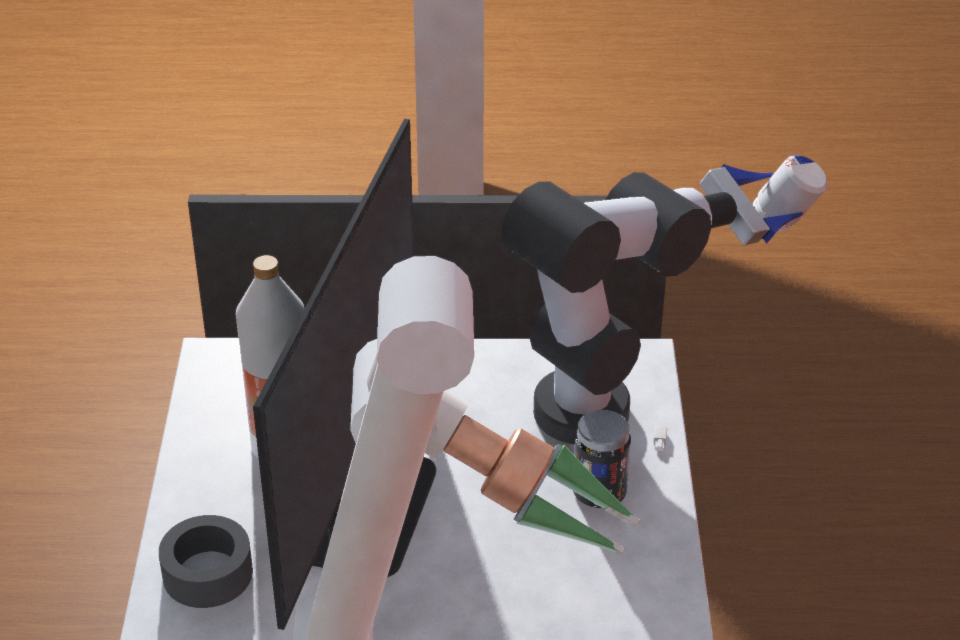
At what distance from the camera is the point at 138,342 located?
3.664 m

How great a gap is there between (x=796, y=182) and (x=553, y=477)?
2.628 ft

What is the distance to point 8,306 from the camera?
147.97 inches

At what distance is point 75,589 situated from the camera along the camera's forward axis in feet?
10.243

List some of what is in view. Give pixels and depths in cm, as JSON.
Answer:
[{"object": "jar", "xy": [791, 189], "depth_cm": 241.5}, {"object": "plug", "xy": [660, 437], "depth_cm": 232.4}]

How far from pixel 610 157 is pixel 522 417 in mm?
1937

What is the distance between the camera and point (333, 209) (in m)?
2.608

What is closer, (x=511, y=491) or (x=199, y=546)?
(x=511, y=491)

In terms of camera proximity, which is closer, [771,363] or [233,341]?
[233,341]

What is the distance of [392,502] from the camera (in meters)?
1.699

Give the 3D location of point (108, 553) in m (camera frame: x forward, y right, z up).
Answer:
(3.191, -0.696, -0.437)

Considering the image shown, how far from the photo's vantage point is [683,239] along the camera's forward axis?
2249 mm

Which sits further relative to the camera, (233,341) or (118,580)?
(118,580)

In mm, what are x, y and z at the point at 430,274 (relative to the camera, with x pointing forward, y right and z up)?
(1584, -46, 42)

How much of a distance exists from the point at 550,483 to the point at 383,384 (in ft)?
2.309

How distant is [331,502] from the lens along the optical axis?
2.089m

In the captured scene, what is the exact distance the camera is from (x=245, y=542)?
2.125 metres

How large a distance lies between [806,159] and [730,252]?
1478mm
